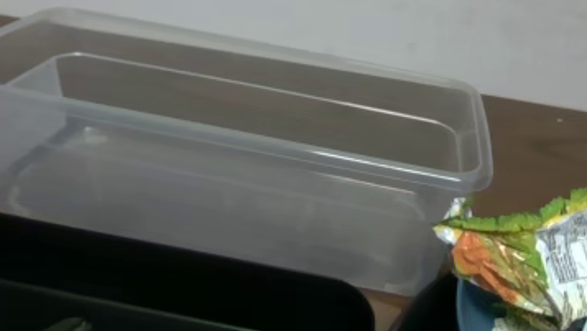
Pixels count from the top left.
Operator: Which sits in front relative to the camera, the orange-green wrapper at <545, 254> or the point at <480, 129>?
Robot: Pretty sure it's the orange-green wrapper at <545, 254>.
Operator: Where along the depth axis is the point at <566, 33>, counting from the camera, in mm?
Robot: Close to 550 millimetres.
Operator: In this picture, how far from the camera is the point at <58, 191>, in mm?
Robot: Looks like 352 millimetres.
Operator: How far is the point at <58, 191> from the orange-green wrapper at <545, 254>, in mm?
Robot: approx 290 millimetres
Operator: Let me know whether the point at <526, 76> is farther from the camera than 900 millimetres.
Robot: No
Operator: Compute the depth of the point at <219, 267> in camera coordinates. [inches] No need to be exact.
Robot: Close to 12 inches.
